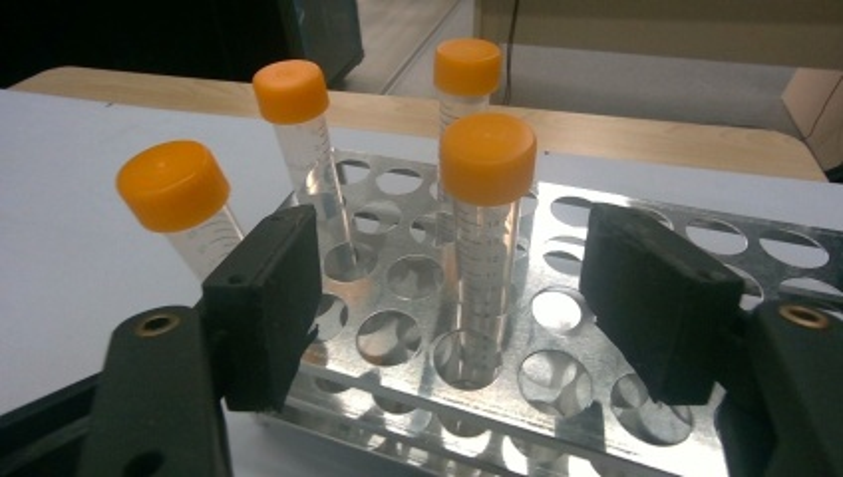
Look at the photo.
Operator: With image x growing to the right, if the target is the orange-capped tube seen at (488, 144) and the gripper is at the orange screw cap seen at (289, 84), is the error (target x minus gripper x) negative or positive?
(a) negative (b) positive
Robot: (b) positive
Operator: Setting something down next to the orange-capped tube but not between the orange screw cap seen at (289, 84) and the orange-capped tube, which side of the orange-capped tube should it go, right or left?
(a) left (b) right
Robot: (b) right
